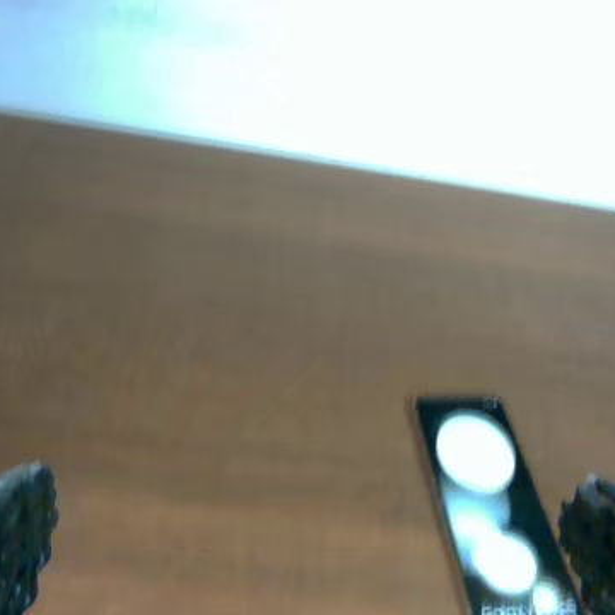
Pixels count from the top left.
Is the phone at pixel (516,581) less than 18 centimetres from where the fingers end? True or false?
False
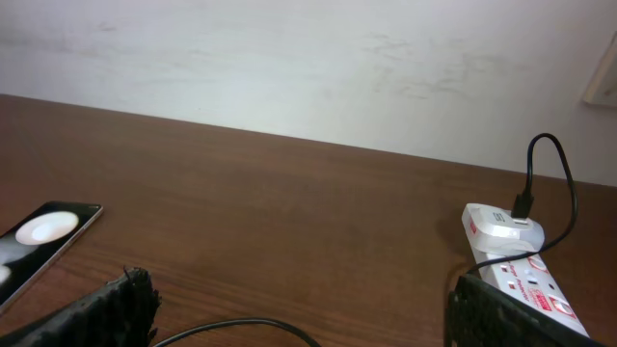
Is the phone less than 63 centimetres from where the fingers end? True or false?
True
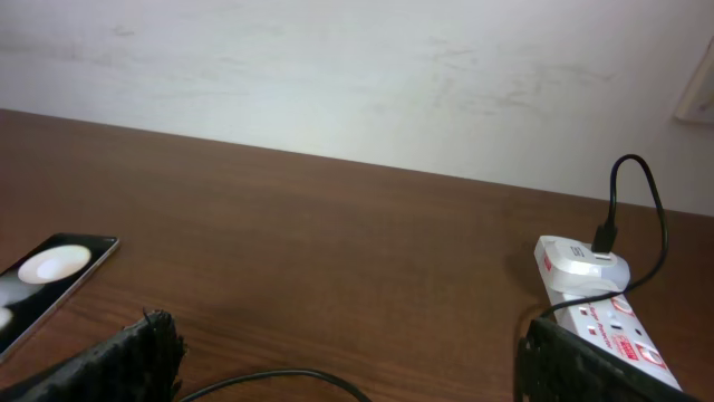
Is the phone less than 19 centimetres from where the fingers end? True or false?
False
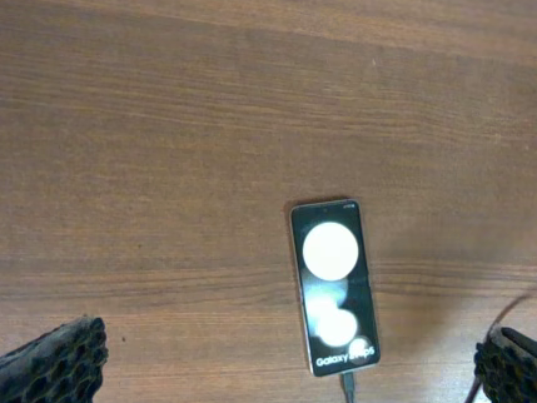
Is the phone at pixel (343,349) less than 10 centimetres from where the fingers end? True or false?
False
